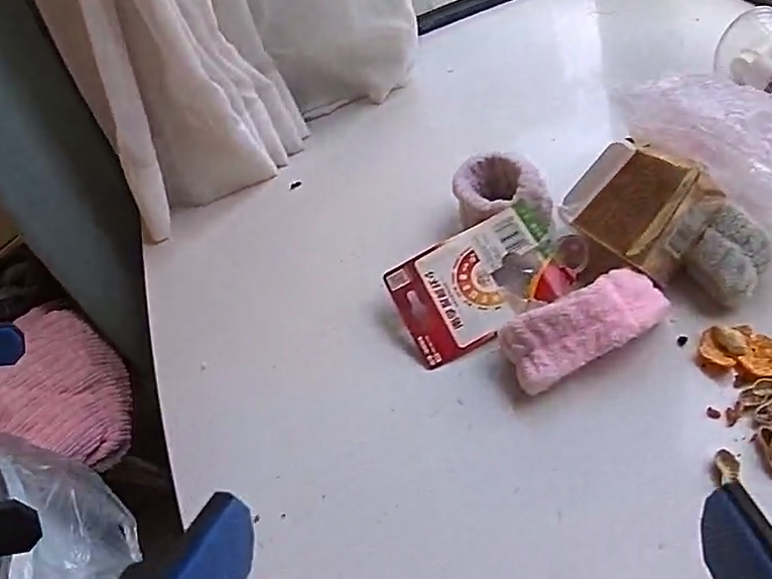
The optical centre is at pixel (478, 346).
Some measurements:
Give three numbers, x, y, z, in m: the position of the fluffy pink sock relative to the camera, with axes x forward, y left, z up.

(0.357, -0.070, 0.011)

